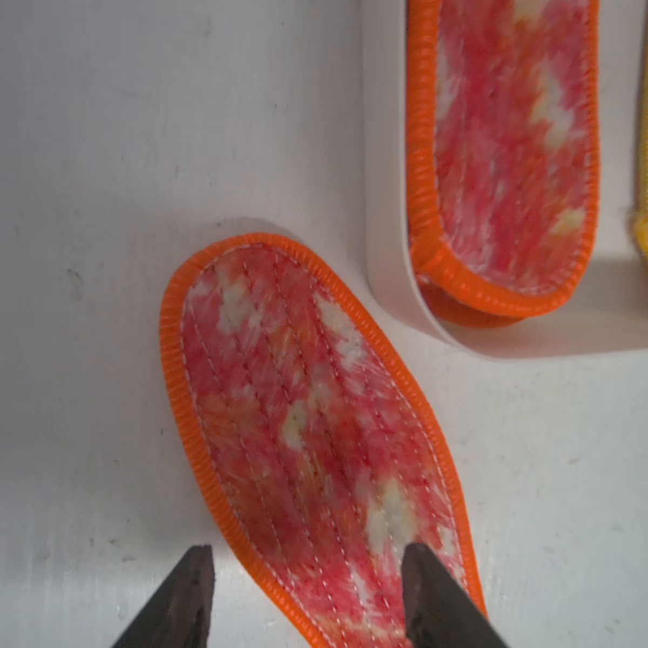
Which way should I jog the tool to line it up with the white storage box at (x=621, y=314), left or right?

right

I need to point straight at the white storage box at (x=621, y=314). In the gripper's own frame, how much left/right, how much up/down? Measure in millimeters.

right by 132 mm, up by 33 mm

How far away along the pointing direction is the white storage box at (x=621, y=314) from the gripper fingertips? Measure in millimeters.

69 mm

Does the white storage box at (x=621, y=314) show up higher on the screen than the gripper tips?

yes

